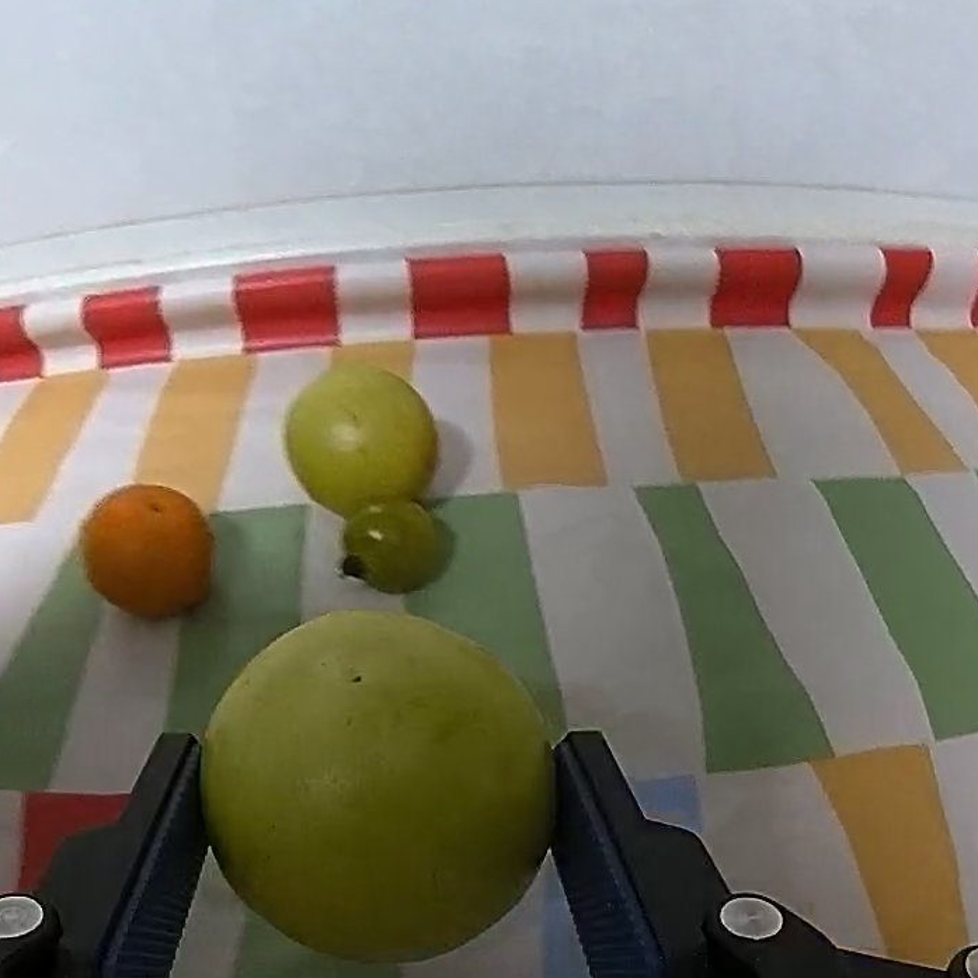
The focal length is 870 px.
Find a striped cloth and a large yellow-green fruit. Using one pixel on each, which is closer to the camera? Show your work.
Striped cloth: at (923, 646), depth ~ 22.1 cm
Large yellow-green fruit: at (378, 766), depth ~ 9.6 cm
Compare the depths: 9.6 < 22.1
Closer to the camera: large yellow-green fruit
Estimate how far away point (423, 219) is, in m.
0.363
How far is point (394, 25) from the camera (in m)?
0.311
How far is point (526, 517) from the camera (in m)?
0.282
